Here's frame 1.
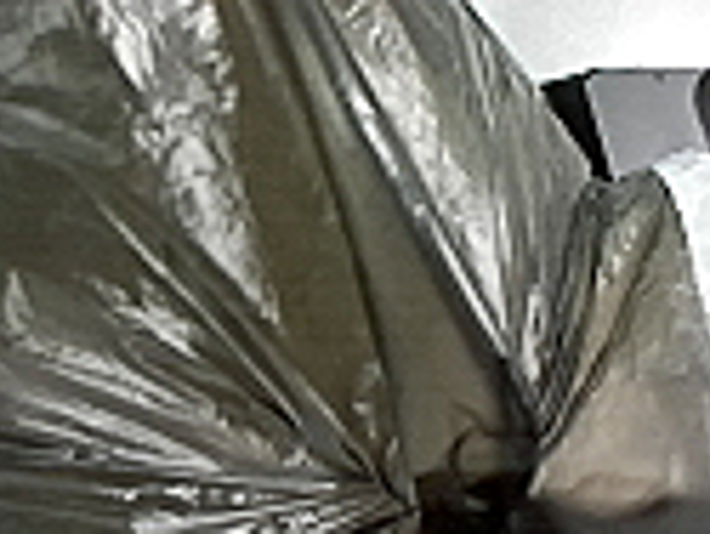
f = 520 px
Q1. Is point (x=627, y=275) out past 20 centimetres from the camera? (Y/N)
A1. N

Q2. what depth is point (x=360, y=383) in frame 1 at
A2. 12.3 centimetres

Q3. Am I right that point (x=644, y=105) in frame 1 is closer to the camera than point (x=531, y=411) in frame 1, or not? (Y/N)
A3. N

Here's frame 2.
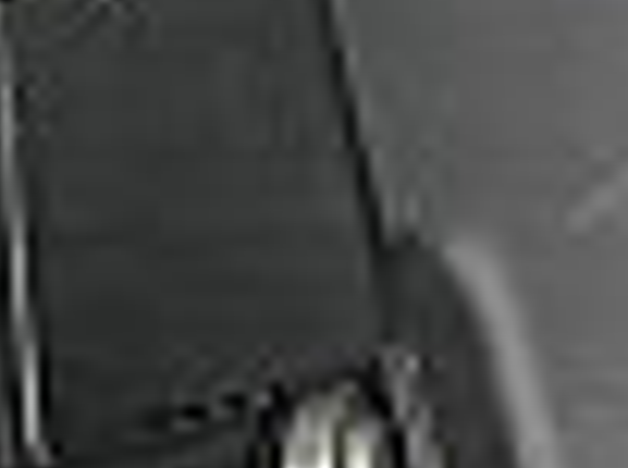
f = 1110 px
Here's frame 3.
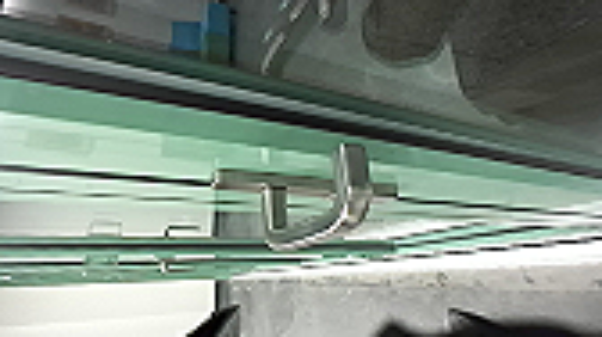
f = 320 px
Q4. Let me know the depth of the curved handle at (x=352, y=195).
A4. 20.8 centimetres

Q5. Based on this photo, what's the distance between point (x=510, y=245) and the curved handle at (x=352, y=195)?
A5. 116.9 centimetres

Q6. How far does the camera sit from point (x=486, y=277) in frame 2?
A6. 40.2 centimetres

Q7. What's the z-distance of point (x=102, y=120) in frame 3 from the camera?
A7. 18.6 centimetres

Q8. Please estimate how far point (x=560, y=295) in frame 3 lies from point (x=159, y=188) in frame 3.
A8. 118.0 centimetres

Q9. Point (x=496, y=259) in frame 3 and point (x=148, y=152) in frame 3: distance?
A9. 128.3 centimetres

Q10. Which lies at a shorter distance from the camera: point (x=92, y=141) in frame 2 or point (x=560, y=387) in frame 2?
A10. point (x=560, y=387) in frame 2

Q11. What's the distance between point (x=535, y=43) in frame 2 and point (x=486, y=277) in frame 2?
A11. 8.8 centimetres

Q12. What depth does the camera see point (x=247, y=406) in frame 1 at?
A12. 13.0 centimetres

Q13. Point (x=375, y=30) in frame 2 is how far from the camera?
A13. 44.0 centimetres

